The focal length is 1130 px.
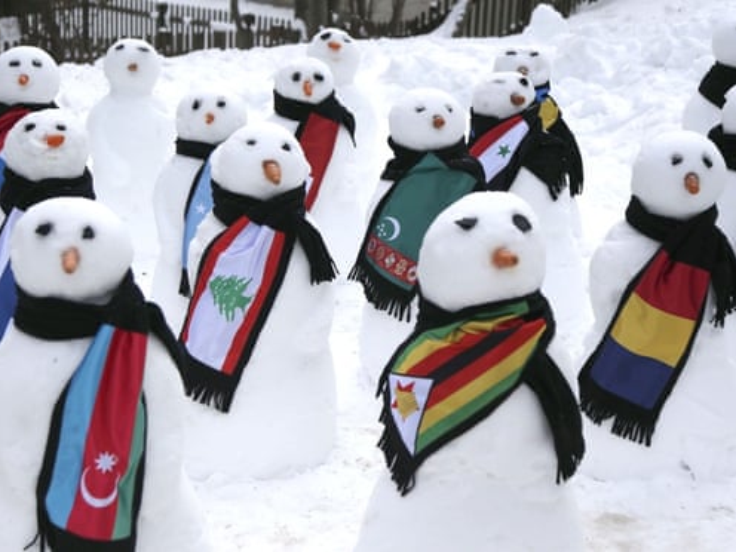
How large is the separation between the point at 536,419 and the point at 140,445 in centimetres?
138

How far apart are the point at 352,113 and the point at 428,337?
4.80 metres

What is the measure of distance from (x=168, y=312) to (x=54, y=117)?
1.38 meters

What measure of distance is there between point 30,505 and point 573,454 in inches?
74.7

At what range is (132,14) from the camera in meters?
21.0

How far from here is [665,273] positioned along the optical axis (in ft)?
17.0

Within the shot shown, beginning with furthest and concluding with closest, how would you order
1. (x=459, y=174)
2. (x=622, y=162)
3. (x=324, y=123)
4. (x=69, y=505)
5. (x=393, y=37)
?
(x=393, y=37) → (x=622, y=162) → (x=324, y=123) → (x=459, y=174) → (x=69, y=505)

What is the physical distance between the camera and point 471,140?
7.37m

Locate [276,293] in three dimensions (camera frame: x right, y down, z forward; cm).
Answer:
(-42, 8, 516)

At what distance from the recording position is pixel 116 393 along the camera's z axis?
3782 mm

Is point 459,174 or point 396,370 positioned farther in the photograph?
point 459,174

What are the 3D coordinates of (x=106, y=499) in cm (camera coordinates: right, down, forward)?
(-89, 76, 382)

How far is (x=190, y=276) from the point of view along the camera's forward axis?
5648mm

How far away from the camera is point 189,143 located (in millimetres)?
6754

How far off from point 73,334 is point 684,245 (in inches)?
112

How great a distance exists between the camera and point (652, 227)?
529 cm

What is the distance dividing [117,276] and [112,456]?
2.03 ft

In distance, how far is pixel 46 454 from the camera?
3829mm

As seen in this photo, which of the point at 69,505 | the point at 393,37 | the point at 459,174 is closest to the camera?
the point at 69,505

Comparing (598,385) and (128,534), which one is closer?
(128,534)

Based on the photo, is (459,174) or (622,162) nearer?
(459,174)

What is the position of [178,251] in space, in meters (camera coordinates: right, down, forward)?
(-1.11, -0.14, 6.58)

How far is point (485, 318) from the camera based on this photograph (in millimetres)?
3952
